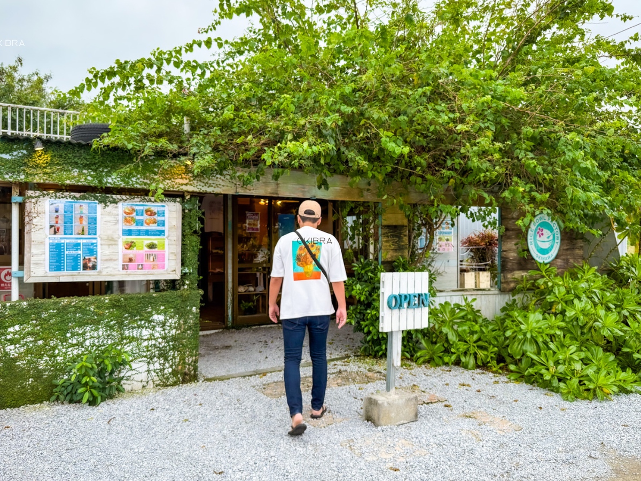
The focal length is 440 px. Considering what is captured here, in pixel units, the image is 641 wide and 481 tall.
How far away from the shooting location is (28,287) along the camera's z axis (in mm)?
6048

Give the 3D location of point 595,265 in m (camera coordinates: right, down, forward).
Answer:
(4.01, 0.36, 6.48)

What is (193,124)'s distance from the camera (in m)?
4.17

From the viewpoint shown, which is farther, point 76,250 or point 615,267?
point 615,267

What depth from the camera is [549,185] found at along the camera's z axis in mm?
4894

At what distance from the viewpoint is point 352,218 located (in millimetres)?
6065

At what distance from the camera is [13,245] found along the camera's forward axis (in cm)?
353

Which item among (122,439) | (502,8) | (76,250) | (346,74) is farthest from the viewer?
(502,8)

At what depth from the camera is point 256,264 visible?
6.99 meters

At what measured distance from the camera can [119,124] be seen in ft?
12.2

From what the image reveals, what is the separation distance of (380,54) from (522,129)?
1460 mm

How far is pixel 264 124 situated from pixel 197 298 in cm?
169

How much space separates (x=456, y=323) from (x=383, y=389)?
4.67 ft

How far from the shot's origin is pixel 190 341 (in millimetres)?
4020

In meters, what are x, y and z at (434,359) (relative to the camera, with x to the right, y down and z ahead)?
(1.25, 1.31, 4.87)

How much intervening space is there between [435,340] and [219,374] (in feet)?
7.91

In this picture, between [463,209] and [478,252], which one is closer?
[463,209]

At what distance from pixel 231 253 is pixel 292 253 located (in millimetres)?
3881

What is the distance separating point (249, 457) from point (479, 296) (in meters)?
4.00

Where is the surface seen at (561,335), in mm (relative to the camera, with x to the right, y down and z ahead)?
(2341, 926, 4305)

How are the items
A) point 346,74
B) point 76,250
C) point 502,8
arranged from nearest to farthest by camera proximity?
point 76,250 → point 346,74 → point 502,8

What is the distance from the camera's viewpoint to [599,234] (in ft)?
17.7

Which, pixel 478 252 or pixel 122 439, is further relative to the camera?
pixel 478 252
